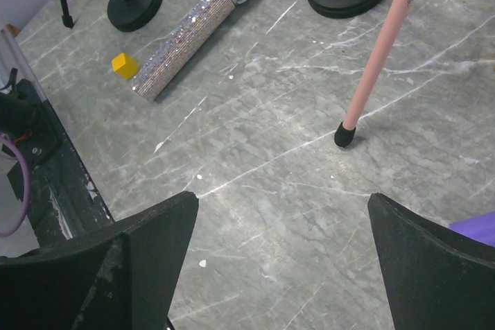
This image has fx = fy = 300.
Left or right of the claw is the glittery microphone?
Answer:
left
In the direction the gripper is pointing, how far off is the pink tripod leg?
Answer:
14.3 centimeters
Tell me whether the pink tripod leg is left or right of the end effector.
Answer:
right
